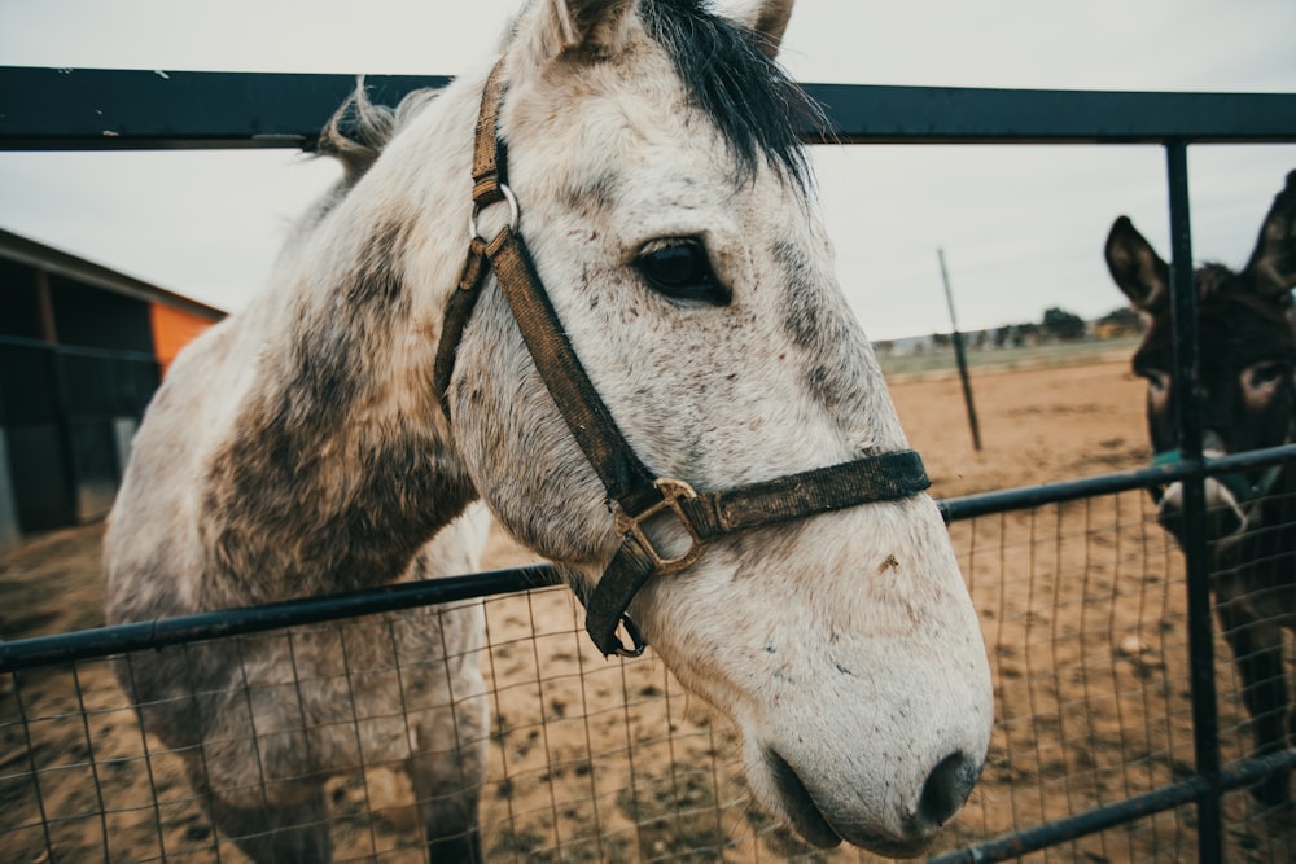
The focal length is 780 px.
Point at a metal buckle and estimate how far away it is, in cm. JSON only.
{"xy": [664, 504], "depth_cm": 45.3}
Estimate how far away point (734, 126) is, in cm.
48.6
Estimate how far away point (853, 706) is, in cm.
42.0
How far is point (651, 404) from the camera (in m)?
0.462
